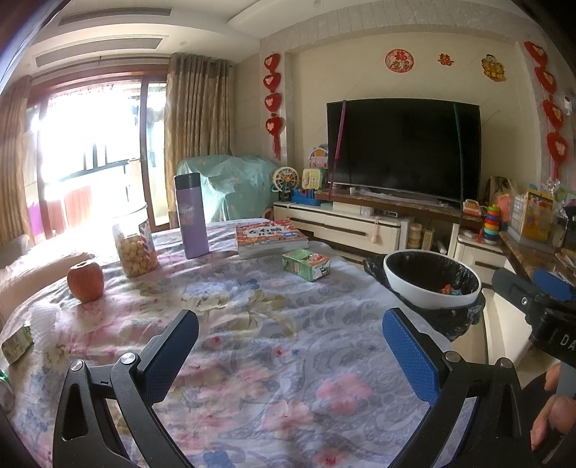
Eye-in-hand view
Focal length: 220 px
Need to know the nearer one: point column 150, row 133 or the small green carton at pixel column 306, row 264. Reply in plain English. It looks like the small green carton at pixel column 306, row 264 is nearer.
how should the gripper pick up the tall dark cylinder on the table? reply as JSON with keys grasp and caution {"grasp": "close the fingers around its sides near mid-height and lift straight up", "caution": "keep it upright and go gently, it's tall and narrow so it could tip"}
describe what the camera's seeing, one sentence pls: A bright living room seen over a table with a floral cloth, holding a few boxes and containers and a black-rimmed white bowl, with a large TV on a white cabinet behind it and red heart decorations on the walls.
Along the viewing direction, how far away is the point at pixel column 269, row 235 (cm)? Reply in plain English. Around 52.8 cm.
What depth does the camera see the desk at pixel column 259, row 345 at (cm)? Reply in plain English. Depth: 24.4 cm.
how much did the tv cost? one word Unknown
